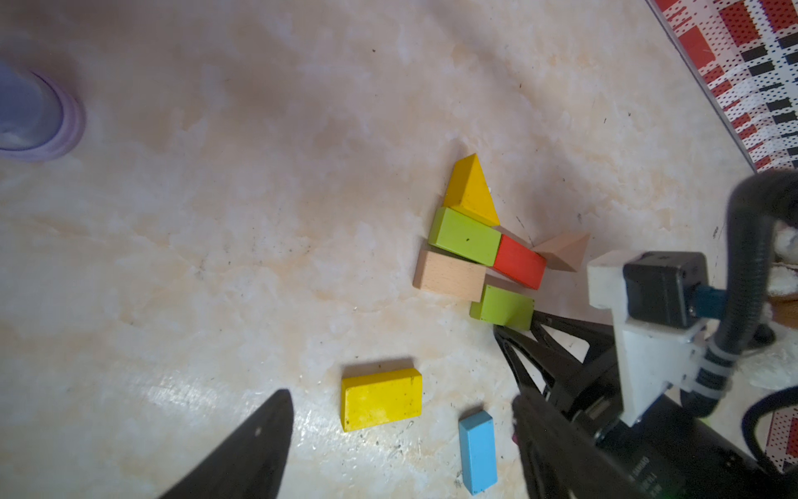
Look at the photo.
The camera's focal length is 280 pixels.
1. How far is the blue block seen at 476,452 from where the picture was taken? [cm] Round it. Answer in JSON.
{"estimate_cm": 24}
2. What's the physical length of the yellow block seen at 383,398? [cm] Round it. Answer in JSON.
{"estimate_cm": 6}
